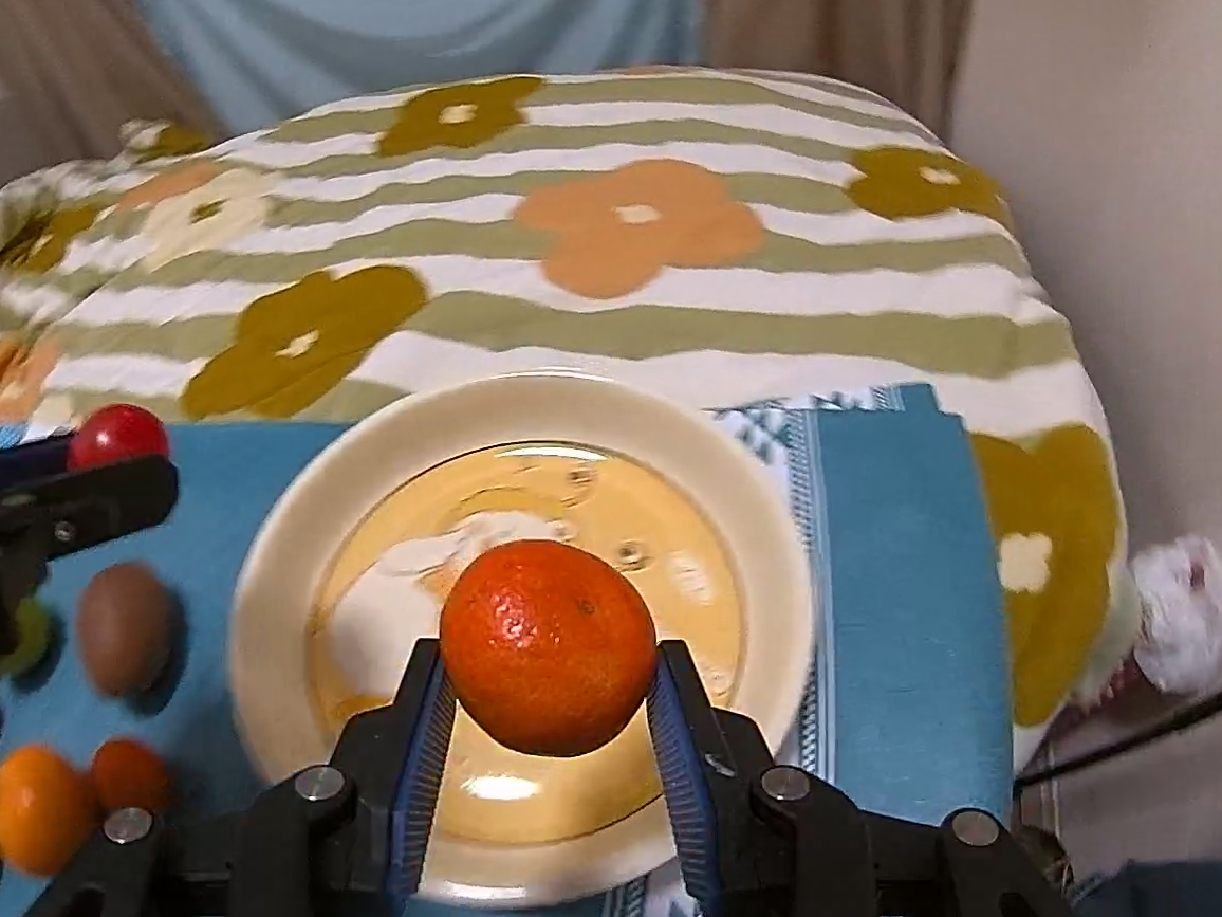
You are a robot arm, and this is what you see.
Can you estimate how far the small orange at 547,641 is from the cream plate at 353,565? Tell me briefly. Roughly 17.5 centimeters.
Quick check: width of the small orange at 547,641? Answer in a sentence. I'd put it at 3.7 centimeters.
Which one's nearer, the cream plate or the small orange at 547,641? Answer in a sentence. It's the small orange.
